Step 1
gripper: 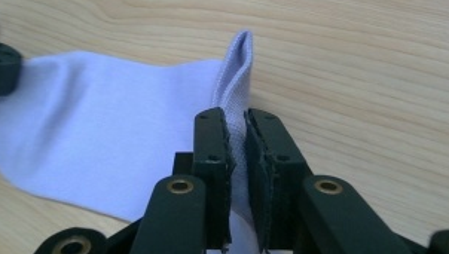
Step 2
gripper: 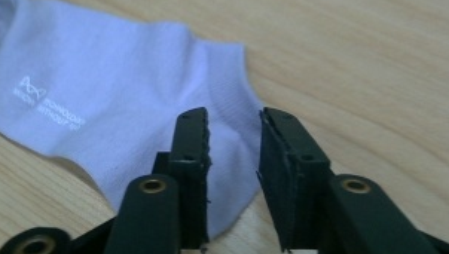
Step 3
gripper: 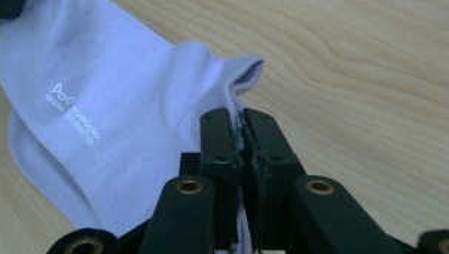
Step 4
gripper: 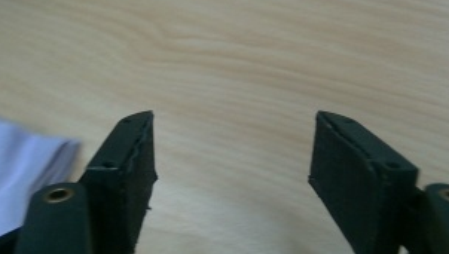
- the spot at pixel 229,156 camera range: 15.8 cm
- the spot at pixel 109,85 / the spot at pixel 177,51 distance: 4.8 cm
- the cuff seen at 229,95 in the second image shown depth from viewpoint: 13.5 cm
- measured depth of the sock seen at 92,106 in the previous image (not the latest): 15.7 cm
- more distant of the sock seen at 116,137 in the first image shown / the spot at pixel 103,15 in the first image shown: the spot at pixel 103,15 in the first image shown
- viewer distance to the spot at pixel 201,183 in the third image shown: 7.3 cm
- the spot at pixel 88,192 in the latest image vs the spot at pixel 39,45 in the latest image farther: the spot at pixel 39,45 in the latest image
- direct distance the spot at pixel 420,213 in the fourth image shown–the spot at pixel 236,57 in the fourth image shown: 14.4 cm
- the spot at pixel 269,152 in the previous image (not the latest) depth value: 8.1 cm
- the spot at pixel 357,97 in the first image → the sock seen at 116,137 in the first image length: 11.7 cm
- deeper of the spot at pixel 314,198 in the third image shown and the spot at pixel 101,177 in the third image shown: the spot at pixel 101,177 in the third image shown
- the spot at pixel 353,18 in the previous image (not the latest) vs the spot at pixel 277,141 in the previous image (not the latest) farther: the spot at pixel 353,18 in the previous image (not the latest)
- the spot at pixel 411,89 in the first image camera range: 15.3 cm
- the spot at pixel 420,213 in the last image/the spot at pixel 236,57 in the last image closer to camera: the spot at pixel 420,213 in the last image
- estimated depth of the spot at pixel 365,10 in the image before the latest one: 22.7 cm
